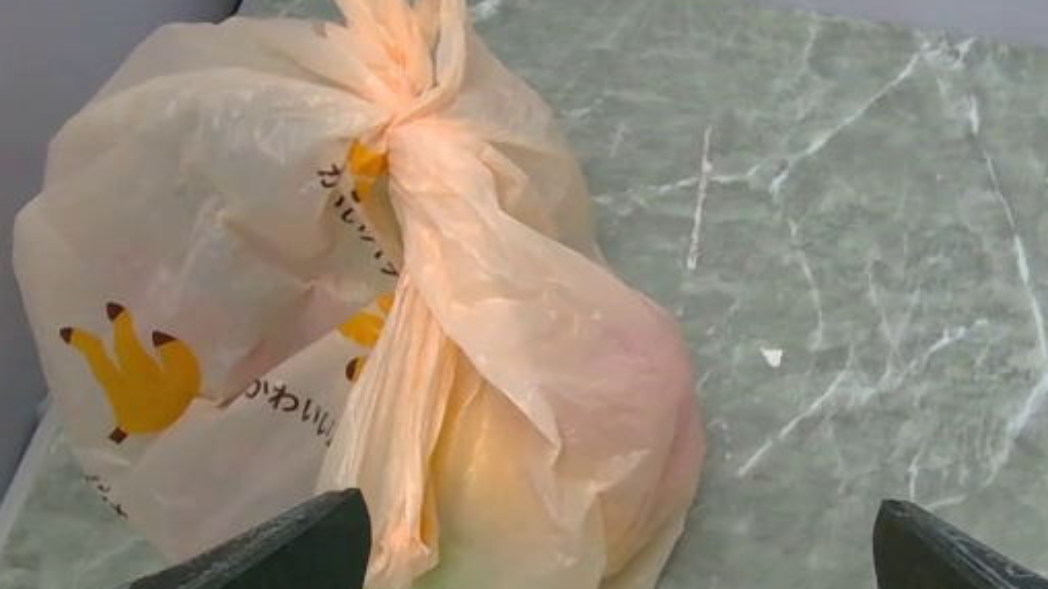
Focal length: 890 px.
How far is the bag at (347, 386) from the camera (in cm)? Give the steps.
Real size ≈ 23.0 cm
Edges: (163, 552), (582, 178)
Size in pixels = sqrt((582 - 163)^2 + (552 - 178)^2) = 562 px
Depth = focal length * real size / size in pixels = 890 * 23.0 / 562 = 36.4 cm
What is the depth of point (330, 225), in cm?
32.5
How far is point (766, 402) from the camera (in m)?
0.44
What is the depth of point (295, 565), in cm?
12.2
